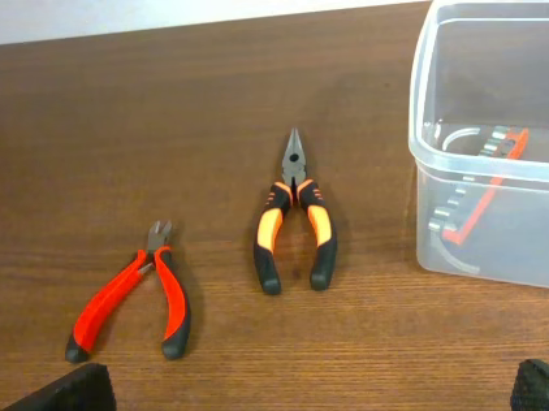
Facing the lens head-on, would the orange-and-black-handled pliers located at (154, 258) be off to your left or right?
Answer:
right
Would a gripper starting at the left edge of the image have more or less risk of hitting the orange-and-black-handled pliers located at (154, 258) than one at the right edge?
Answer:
more
